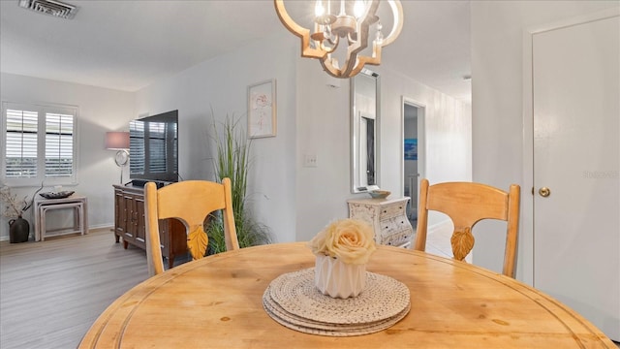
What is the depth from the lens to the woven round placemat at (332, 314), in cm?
72.0
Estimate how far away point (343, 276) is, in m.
0.759
